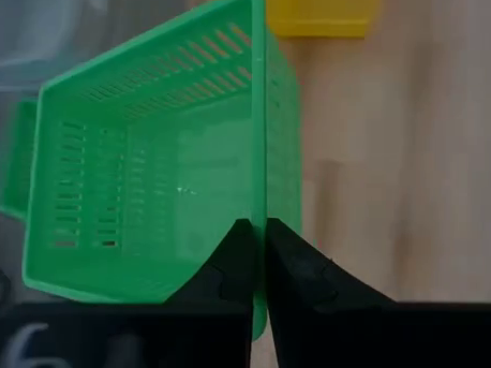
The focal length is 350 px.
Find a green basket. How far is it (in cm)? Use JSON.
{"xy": [11, 190], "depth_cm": 35.1}
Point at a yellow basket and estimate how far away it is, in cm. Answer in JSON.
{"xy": [316, 9], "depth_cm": 42.8}
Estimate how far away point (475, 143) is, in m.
0.34
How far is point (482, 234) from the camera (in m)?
0.33
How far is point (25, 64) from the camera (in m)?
0.25
